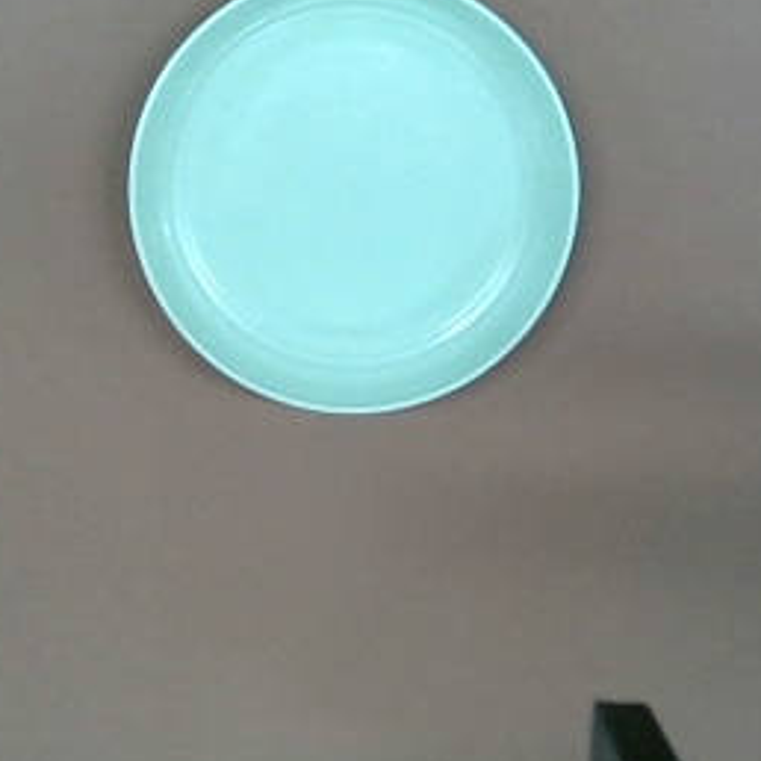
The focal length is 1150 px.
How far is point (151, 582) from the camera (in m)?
0.571
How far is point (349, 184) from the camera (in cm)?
52.2
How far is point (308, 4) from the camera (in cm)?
49.5
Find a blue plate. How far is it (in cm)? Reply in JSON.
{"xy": [355, 190], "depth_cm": 52.2}
